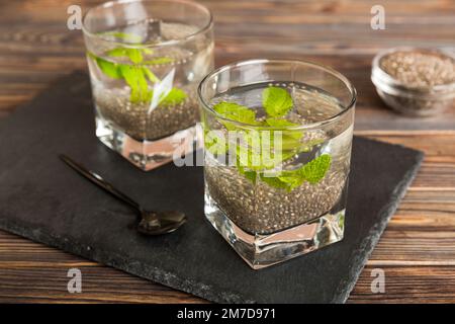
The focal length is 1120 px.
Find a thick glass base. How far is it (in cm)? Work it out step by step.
Pixel: (276, 240)
Edges: (216, 230), (342, 238)
Size in pixels = sqrt((342 - 216)^2 + (238 - 230)^2) = 126 px
Actual size: about 6.4 cm
Distance = focal length * actual size / size in pixels = 1120 * 6.4 / 126 = 56.9 cm
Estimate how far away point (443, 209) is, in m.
0.620
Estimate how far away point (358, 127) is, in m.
0.707
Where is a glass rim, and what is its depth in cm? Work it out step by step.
Pixel: (290, 63)
Edges: (197, 89), (355, 99)
Size in pixels = sqrt((355 - 197)^2 + (99 - 89)^2) = 158 px
Actual size: about 7.8 cm
Distance = focal length * actual size / size in pixels = 1120 * 7.8 / 158 = 55.3 cm
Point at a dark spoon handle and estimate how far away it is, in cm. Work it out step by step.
Pixel: (99, 181)
Edges: (60, 155), (141, 210)
Size in pixels = sqrt((141 - 60)^2 + (210 - 155)^2) = 98 px
Actual size: about 5.6 cm
Distance = focal length * actual size / size in pixels = 1120 * 5.6 / 98 = 64.0 cm
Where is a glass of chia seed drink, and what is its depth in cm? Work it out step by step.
Pixel: (277, 157)
Edges: (275, 60), (277, 262)
Size in pixels = sqrt((277 - 275)^2 + (262 - 60)^2) = 202 px
Actual size: about 10.2 cm
Distance = focal length * actual size / size in pixels = 1120 * 10.2 / 202 = 56.6 cm
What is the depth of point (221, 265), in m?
0.568
